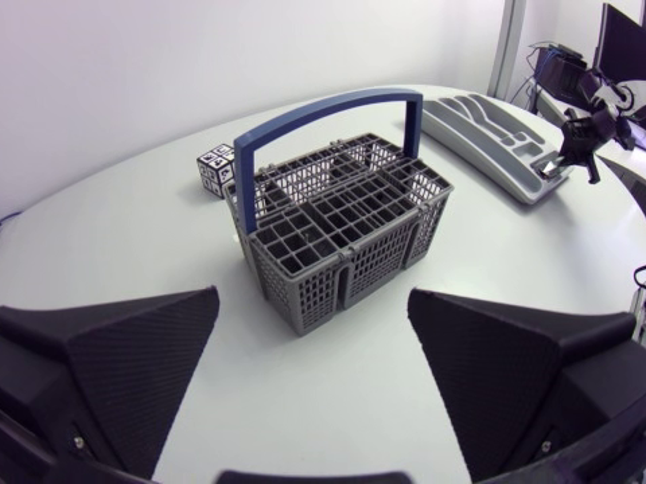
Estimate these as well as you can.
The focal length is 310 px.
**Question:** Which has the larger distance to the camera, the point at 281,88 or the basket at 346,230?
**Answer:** point at 281,88

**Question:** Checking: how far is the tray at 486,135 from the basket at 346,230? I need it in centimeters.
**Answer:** 48.4

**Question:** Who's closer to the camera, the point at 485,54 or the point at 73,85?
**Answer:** point at 73,85

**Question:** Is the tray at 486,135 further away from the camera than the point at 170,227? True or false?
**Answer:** true

